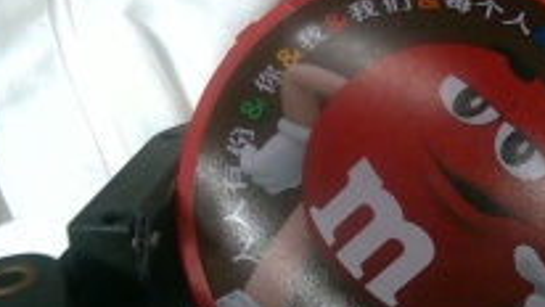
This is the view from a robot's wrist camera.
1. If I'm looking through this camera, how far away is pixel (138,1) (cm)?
Around 17.8 centimeters
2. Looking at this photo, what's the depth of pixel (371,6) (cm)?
Around 7.9 centimeters
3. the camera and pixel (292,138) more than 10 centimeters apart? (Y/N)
N
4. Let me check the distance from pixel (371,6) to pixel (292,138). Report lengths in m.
Around 0.022 meters
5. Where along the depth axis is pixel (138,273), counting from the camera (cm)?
Around 7.2 centimeters
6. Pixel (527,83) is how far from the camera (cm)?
Around 7.4 centimeters
